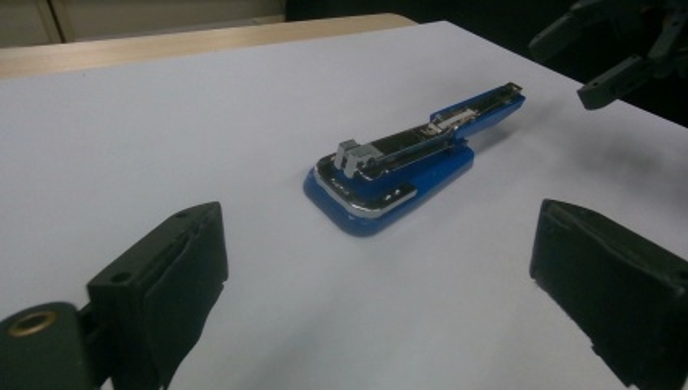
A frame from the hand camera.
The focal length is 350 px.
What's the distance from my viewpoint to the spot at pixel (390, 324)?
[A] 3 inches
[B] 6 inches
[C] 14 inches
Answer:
B
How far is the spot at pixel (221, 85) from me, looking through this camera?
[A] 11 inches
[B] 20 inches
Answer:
A
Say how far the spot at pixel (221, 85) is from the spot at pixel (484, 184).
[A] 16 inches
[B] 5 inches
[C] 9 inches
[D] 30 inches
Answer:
C
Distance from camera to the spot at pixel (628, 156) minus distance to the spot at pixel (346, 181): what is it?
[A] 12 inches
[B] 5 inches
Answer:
B
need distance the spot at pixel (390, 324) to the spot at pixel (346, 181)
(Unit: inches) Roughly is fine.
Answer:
3 inches
